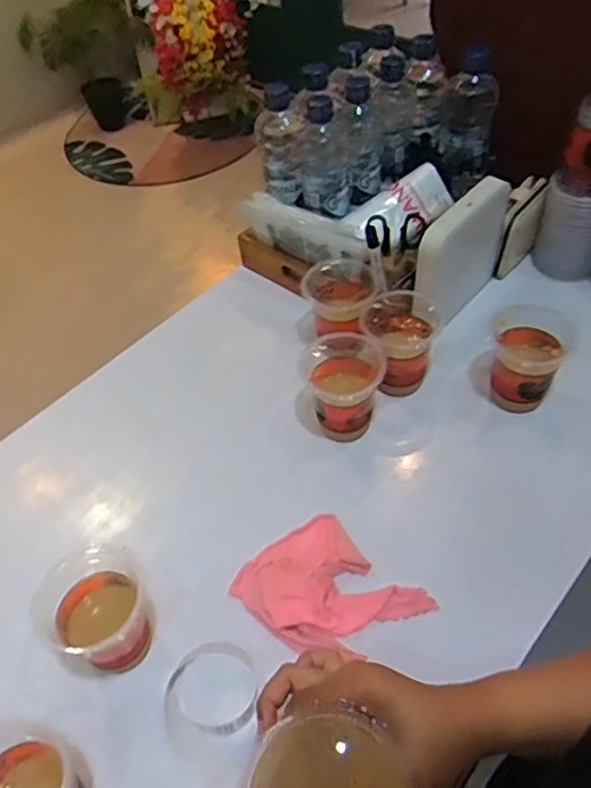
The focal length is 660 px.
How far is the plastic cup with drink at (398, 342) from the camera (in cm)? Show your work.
Edge pixels: (400, 290), (400, 396)
Actual size ≈ 12.2 cm
Apparent size = 396 - 290 = 106 px
Distance = focal length * actual size / apparent size = 660 * 12.2 / 106 = 76.0 cm
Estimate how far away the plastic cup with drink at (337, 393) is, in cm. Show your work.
Edge pixels: (342, 332), (342, 442)
Actual size ≈ 12.1 cm
Apparent size = 442 - 332 = 110 px
Distance = focal length * actual size / apparent size = 660 * 12.1 / 110 = 72.6 cm
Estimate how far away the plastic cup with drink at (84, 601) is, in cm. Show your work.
Edge pixels: (100, 544), (100, 672)
Actual size ≈ 11.4 cm
Apparent size = 672 - 544 = 128 px
Distance = focal length * actual size / apparent size = 660 * 11.4 / 128 = 58.8 cm
